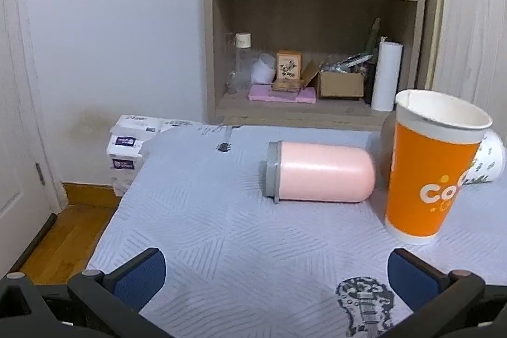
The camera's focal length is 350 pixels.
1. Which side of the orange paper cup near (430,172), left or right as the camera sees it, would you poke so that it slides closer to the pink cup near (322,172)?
right
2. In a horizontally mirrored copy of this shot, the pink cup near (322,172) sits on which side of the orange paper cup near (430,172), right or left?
right
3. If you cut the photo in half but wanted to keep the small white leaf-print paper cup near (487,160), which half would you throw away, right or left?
left
